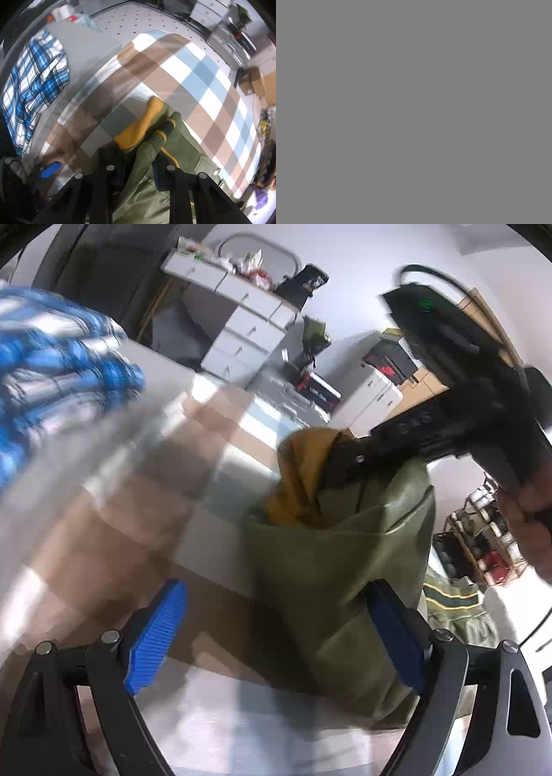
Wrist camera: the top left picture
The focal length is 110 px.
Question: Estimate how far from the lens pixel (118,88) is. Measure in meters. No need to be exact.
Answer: 0.21

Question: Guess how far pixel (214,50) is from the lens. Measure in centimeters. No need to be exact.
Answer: 75

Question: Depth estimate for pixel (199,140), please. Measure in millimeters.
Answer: 217

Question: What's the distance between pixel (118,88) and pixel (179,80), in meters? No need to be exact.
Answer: 0.14

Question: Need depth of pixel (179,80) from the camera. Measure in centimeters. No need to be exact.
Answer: 23

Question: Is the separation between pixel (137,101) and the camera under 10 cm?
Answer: Nope

